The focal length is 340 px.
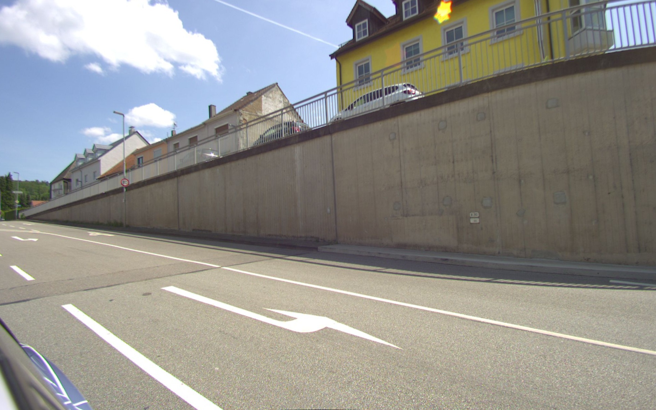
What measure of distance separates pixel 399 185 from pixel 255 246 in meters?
6.06

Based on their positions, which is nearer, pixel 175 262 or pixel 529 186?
pixel 529 186

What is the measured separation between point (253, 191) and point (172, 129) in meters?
30.5

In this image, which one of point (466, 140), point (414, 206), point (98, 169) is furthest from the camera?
point (98, 169)

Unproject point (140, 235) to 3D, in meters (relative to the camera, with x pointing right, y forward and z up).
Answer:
(-10.81, 20.16, -1.80)

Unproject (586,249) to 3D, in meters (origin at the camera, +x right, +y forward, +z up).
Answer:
(6.06, 7.83, -1.02)

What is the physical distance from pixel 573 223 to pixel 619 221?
2.80 feet

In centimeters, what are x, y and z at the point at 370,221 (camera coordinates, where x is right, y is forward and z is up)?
(157, 1119, -56)

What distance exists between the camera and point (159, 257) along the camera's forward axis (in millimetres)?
10679

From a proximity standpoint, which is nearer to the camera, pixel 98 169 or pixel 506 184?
pixel 506 184

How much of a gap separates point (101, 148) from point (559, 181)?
196 ft

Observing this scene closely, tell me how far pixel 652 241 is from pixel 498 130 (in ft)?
13.0

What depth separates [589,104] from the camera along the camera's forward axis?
7935 mm

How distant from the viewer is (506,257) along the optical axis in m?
8.43

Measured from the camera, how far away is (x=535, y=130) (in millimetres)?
8363

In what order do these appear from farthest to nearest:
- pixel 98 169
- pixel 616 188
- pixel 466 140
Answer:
1. pixel 98 169
2. pixel 466 140
3. pixel 616 188

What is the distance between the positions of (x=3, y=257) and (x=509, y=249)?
1551cm

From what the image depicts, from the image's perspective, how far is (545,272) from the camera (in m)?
7.14

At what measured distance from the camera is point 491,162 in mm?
8880

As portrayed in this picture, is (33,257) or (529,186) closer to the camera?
(529,186)

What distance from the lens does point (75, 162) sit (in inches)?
2266

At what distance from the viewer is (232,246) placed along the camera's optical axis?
1335 centimetres

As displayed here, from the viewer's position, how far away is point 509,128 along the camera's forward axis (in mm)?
8632
